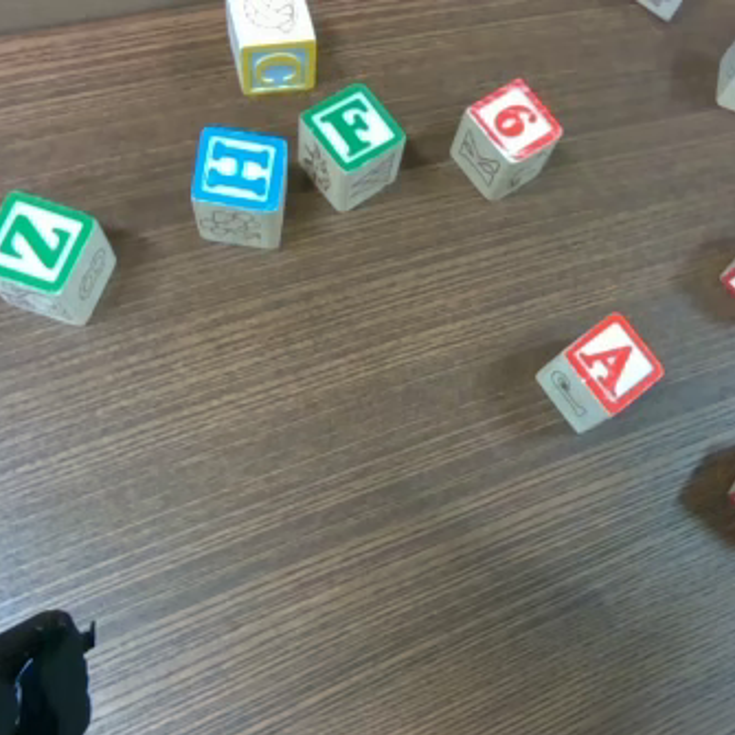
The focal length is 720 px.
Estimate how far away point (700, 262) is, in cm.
31.1
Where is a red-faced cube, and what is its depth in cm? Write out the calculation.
Location: (507, 132)
Edges: (464, 172), (544, 107)
Apparent size = √((544 − 464)² + (172 − 107)²) = 103 px
True size ≈ 4.0 cm
Depth = focal length × true size / apparent size = 720 × 4.0 / 103 = 28.0 cm
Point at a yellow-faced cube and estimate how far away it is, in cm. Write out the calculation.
Location: (273, 64)
Edges: (233, 48), (314, 48)
Apparent size = 314 − 233 = 81 px
True size ≈ 3.0 cm
Depth = focal length × true size / apparent size = 720 × 3.0 / 81 = 26.7 cm
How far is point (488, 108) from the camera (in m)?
0.273
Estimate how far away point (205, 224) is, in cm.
25.8
